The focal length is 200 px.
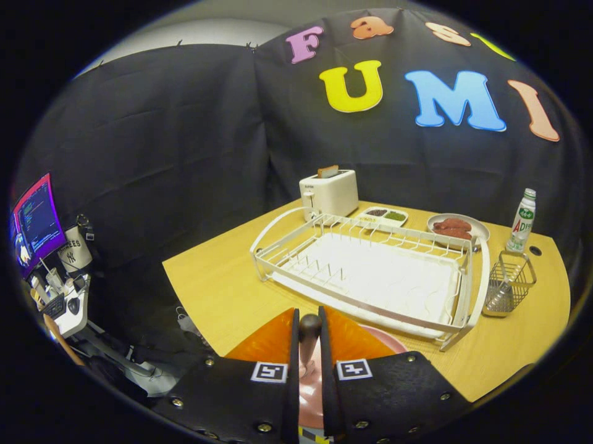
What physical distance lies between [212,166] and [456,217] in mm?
1112

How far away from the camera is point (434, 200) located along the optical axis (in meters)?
0.64

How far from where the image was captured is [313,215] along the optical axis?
63.5 cm

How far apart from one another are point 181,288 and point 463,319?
1.762ft

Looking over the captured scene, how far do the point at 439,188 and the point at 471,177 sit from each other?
14.6cm

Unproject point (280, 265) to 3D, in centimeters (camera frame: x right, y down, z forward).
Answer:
(-3.5, 10.9, 43.3)

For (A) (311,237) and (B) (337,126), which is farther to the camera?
(B) (337,126)

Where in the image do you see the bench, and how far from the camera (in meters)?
(215, 290), 0.390 meters

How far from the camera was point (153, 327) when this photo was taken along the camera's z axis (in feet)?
2.65

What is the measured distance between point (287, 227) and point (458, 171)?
0.66 meters

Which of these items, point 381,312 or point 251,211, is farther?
point 251,211

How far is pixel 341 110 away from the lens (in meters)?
0.77

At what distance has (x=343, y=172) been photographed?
72.5 centimetres

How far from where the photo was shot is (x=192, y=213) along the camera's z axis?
96.6cm

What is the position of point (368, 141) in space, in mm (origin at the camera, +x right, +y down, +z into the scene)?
(295, -392, 751)

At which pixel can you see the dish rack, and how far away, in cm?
(370,271), 36.3 cm

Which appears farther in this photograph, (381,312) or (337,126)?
(337,126)

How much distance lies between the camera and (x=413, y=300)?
0.877ft

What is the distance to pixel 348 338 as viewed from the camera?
91 millimetres
